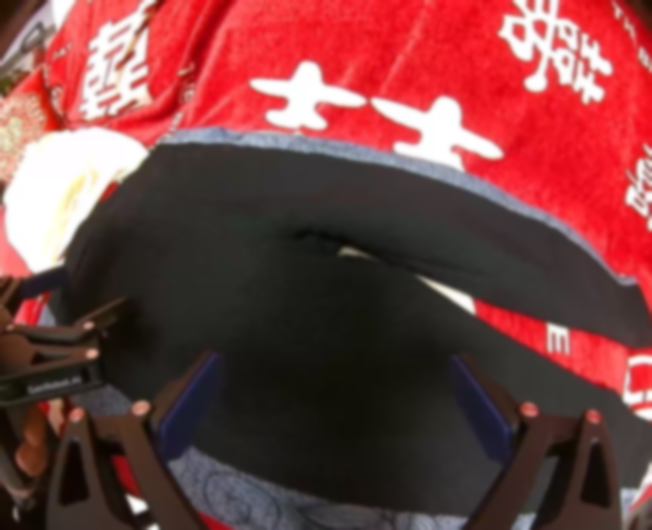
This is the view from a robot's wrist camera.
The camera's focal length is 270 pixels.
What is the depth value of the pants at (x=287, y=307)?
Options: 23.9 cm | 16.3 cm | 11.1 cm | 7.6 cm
16.3 cm

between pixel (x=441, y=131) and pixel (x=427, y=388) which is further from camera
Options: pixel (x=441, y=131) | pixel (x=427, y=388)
pixel (x=441, y=131)

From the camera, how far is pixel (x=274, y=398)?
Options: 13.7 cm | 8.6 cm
13.7 cm

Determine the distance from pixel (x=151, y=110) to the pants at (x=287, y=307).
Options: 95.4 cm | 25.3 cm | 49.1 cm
49.1 cm

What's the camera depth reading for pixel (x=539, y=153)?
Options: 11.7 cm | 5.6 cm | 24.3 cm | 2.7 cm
24.3 cm

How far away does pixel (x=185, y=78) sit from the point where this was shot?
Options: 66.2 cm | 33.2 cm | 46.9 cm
33.2 cm

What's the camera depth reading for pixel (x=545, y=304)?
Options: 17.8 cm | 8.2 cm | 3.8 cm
17.8 cm

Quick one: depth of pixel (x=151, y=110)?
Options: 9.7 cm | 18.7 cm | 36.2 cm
36.2 cm

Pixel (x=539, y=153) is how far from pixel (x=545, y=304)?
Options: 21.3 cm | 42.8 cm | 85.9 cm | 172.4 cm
21.3 cm

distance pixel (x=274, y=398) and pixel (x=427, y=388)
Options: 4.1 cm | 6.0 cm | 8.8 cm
8.8 cm

